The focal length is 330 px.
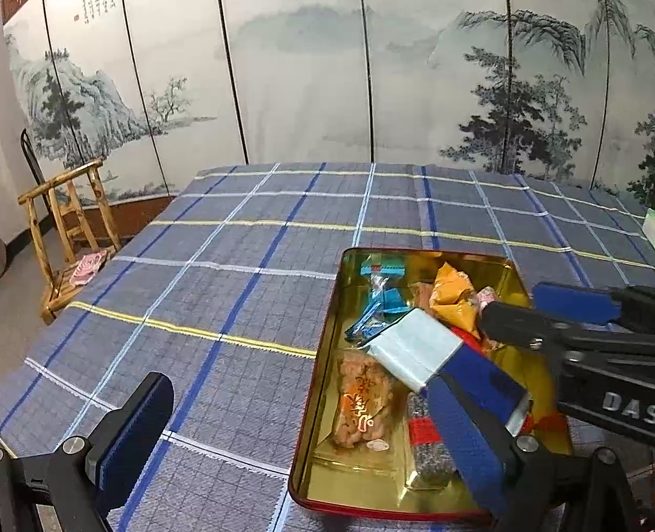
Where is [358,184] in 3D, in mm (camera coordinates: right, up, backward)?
(57, 147, -576)

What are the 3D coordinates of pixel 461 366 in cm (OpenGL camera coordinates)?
(9.0, -6.5, -19.5)

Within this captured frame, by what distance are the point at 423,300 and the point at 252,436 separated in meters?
0.192

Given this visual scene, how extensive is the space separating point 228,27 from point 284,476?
1.292 m

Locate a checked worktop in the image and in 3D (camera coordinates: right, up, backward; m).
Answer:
(218, 295), at (-0.121, -0.032, -0.347)

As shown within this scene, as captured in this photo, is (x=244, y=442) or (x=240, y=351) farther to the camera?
(x=240, y=351)

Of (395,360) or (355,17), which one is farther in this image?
(355,17)

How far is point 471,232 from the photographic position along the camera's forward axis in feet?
1.409

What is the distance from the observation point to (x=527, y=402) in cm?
16.7

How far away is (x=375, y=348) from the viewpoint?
21.3 cm

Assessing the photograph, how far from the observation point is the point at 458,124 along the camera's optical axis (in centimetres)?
100.9

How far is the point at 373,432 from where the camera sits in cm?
19.9

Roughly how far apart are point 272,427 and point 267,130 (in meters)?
1.152

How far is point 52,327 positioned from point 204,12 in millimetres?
1183

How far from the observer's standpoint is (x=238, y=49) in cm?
96.8

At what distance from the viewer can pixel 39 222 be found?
2.073m

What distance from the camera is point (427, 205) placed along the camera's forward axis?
0.497m

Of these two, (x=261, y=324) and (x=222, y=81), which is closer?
(x=261, y=324)
